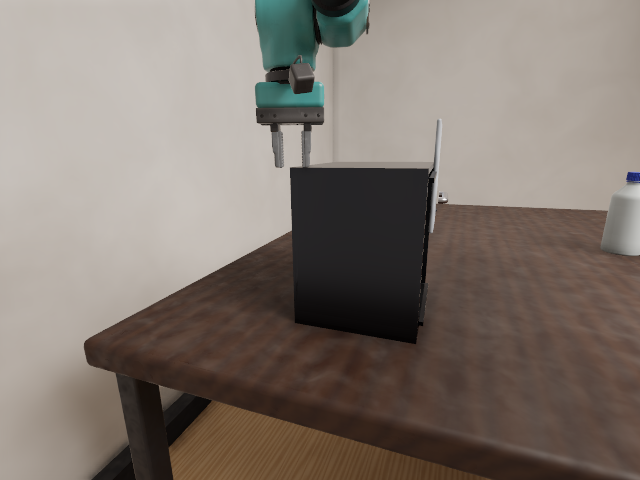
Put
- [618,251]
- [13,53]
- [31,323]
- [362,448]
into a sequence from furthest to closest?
[362,448], [618,251], [31,323], [13,53]

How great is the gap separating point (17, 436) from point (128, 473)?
369 mm

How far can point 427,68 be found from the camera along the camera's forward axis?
250.5 cm

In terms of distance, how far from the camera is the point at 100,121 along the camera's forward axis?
37.18 inches

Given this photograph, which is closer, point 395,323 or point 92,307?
point 395,323

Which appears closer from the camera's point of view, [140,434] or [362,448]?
[140,434]

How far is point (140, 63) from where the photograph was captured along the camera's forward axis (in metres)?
1.051

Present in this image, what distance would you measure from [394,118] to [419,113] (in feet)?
0.629

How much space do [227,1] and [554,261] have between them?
1562 millimetres

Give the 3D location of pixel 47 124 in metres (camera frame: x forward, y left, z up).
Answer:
(0.820, 0.665, 0.282)

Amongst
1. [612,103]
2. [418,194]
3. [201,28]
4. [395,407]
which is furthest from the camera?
[612,103]

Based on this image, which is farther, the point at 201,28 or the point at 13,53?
the point at 201,28

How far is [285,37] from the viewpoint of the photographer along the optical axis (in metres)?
0.433

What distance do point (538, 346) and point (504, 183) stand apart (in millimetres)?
2354

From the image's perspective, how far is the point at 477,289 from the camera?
2.303 ft

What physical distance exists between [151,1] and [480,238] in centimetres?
130.3

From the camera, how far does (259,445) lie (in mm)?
1209

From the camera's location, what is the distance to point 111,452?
106.3cm

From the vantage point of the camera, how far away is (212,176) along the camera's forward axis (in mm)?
1421

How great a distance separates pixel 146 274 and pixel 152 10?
856 mm

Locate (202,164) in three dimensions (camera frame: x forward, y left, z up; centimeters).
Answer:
(135.6, 47.4, 30.5)

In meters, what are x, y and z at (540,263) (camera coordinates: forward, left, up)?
(0.855, -0.561, -0.060)

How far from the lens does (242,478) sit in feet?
3.569
